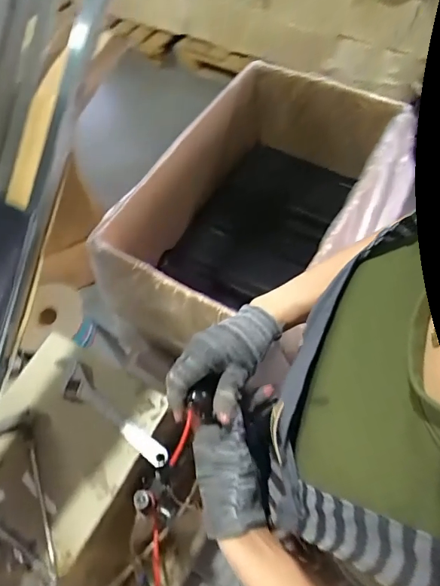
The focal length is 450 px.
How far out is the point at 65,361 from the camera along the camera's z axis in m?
0.92

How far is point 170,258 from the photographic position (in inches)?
39.04

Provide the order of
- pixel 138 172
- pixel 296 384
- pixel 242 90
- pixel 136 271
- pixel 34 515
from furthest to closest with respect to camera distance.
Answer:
1. pixel 138 172
2. pixel 242 90
3. pixel 34 515
4. pixel 136 271
5. pixel 296 384

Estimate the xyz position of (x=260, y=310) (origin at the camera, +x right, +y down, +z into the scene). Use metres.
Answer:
(0.043, 0.019, 0.486)

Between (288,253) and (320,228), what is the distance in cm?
9.7

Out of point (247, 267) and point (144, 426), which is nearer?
point (144, 426)

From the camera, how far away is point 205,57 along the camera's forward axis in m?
2.40

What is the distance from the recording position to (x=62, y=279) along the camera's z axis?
5.563 ft

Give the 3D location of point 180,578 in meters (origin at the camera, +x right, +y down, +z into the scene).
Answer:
(-0.099, 0.714, 1.132)

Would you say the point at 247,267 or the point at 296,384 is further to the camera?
the point at 247,267

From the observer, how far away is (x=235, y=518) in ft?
1.33

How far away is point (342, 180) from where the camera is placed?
104.0 cm

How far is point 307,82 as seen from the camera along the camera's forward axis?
921mm

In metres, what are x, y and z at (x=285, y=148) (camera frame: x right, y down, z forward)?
(0.145, -0.322, 1.009)

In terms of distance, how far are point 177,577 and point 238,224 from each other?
0.88 metres

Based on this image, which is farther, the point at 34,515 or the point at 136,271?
the point at 34,515

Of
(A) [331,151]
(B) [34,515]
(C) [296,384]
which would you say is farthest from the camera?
(A) [331,151]

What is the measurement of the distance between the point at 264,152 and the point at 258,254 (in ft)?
0.74

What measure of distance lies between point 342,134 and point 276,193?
0.19 metres

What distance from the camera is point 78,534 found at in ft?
2.50

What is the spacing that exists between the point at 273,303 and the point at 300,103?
618mm

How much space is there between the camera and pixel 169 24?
2.09 m

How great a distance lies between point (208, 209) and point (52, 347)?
0.44m
